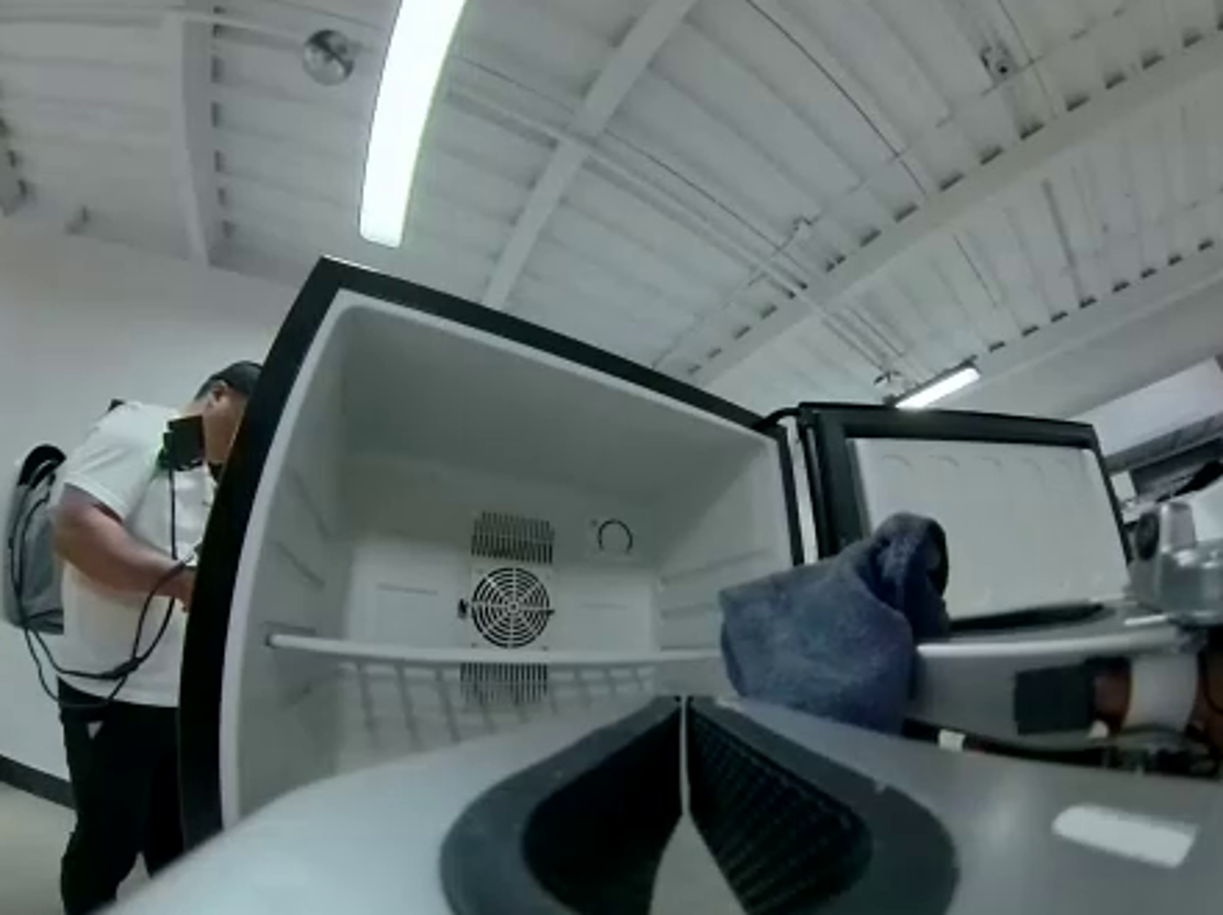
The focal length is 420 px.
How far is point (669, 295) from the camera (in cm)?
230.0
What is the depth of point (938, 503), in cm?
36.1
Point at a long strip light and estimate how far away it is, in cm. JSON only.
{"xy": [389, 198], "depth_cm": 122.2}
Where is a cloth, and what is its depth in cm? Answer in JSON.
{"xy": [819, 636], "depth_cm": 13.6}
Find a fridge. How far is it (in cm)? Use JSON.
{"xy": [481, 525], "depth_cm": 41.4}
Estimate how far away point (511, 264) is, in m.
1.881
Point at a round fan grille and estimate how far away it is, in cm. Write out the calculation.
Pixel: (511, 608)
Edges: (475, 589), (544, 624)
Span in the image = sqrt((544 - 475)**2 + (624 - 589)**2) = 77 px
Physical span ~ 7.8 cm
Distance = focal length * physical span / span in the image = 420 * 7.8 / 77 = 42.5 cm
